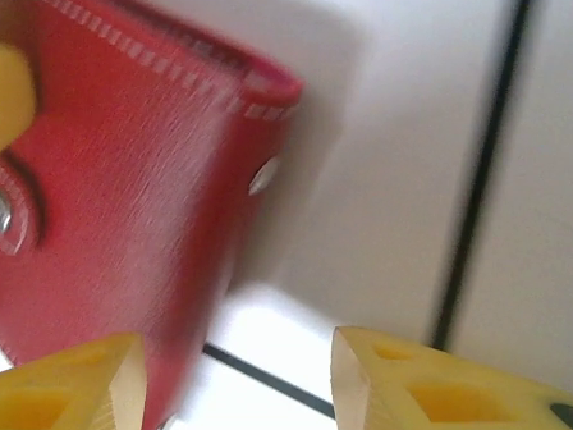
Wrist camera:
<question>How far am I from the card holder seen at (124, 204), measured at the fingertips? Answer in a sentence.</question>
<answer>The straight-line distance between the gripper tips and the card holder seen at (124, 204) is 3.5 cm.</answer>
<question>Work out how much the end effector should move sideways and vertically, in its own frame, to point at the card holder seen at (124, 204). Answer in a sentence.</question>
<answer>To line the gripper up with the card holder seen at (124, 204) in its own frame, it should move 2.1 cm left and 2.4 cm up.</answer>
